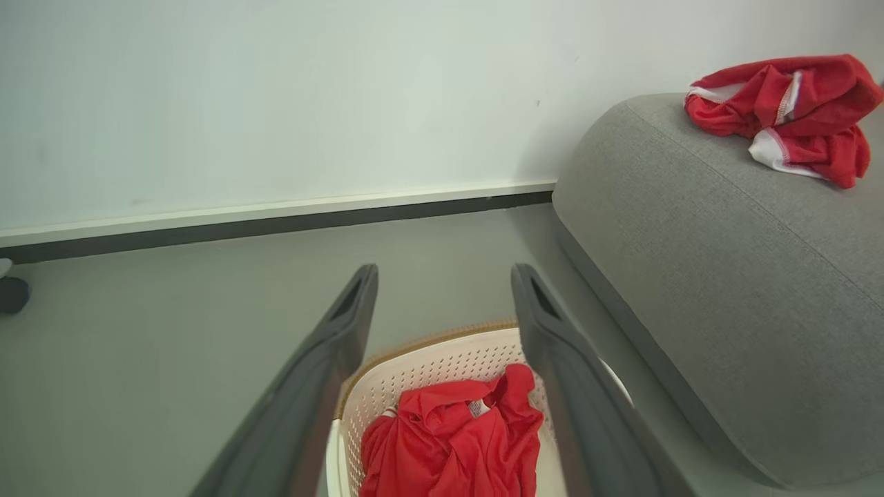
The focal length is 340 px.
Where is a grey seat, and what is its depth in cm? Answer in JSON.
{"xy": [726, 250], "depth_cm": 38.7}
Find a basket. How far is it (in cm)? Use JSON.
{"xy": [467, 354], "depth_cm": 43.6}
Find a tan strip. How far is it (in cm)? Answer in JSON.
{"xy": [440, 337], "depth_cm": 39.2}
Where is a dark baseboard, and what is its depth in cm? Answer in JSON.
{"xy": [136, 242], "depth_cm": 55.9}
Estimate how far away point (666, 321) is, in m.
0.462
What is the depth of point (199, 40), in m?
0.404
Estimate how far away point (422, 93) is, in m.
0.548
